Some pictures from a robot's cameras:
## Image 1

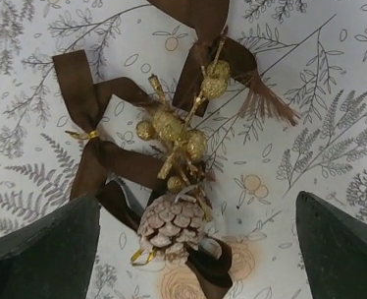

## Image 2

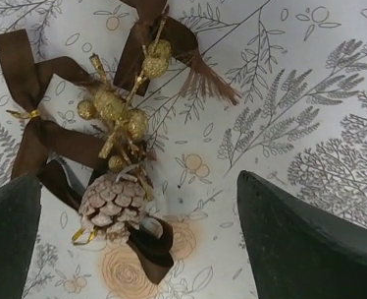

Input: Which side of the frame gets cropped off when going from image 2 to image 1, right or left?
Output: Right
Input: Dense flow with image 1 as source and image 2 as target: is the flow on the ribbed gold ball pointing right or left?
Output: Left
